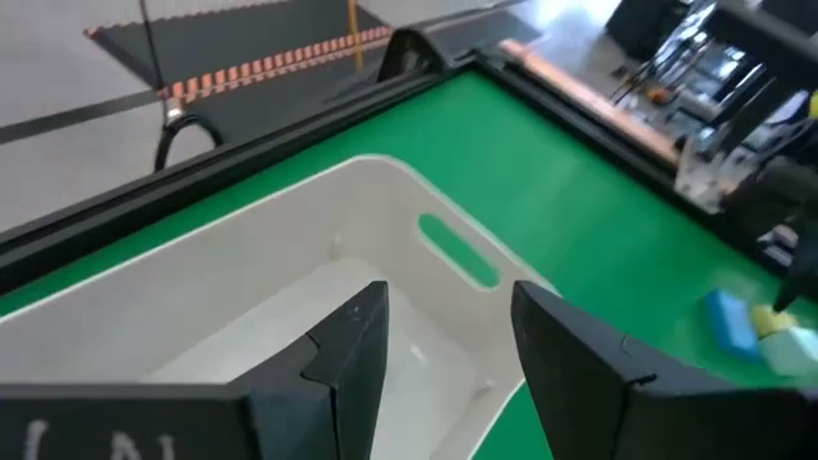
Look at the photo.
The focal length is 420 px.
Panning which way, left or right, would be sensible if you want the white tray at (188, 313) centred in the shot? left
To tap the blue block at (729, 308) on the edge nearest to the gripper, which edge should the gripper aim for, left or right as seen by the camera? left
